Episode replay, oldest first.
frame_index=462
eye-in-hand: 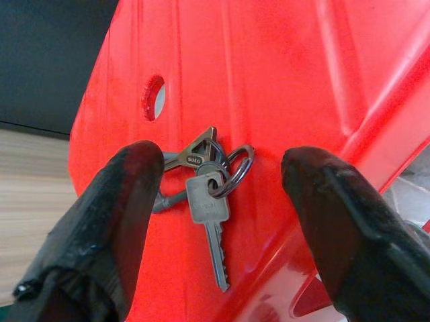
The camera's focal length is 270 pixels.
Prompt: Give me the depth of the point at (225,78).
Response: roughly 0.138 metres

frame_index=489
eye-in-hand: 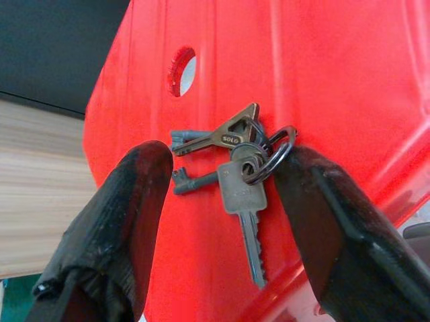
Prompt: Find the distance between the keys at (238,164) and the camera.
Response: roughly 0.103 metres

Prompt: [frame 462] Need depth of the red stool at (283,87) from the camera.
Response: roughly 0.113 metres

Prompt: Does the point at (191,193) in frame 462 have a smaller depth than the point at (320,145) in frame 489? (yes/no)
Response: no

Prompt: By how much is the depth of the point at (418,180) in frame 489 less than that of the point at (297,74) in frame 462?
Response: 0.033 metres

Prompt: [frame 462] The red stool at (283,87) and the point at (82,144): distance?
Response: roughly 0.230 metres

